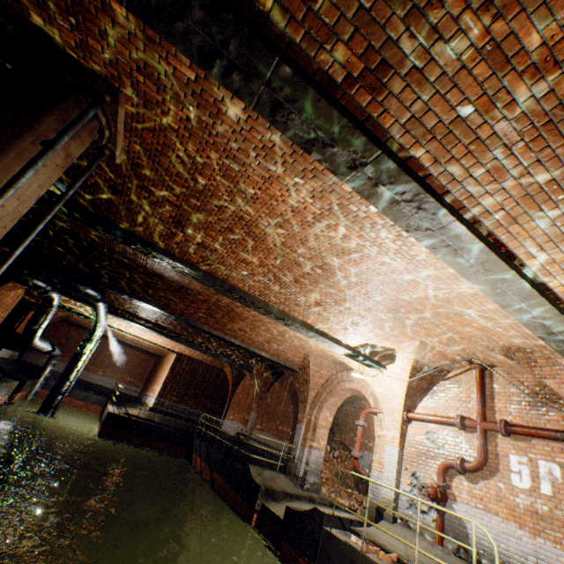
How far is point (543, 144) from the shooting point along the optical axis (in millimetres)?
2654

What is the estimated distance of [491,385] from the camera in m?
7.40

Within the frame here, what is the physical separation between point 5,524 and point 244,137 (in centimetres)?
1869

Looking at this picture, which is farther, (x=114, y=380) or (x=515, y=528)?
(x=114, y=380)

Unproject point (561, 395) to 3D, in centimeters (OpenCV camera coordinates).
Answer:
(565, 229, 569)

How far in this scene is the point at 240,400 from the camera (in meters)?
19.5

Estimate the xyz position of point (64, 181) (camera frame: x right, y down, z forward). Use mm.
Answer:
(-4155, -1930, 5395)

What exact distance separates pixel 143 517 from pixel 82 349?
991cm

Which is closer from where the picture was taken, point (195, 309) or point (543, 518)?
point (543, 518)

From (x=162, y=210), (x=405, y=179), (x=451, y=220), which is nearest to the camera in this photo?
(x=405, y=179)

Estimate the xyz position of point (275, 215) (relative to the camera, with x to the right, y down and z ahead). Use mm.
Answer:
(-113, -1140, 4832)

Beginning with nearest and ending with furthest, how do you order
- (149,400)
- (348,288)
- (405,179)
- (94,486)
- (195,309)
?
1. (405,179)
2. (348,288)
3. (195,309)
4. (94,486)
5. (149,400)

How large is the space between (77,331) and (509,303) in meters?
30.7

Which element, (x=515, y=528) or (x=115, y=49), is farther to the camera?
(x=515, y=528)

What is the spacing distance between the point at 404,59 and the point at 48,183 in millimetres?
4135

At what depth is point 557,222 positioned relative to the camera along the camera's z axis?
3232 millimetres

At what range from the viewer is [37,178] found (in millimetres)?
3303

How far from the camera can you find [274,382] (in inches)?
659

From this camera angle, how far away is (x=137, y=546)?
13.3 m

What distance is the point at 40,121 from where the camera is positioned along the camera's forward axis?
3.24 m

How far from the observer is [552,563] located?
5.22 meters

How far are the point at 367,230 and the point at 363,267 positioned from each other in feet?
4.17

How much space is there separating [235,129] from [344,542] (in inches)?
330
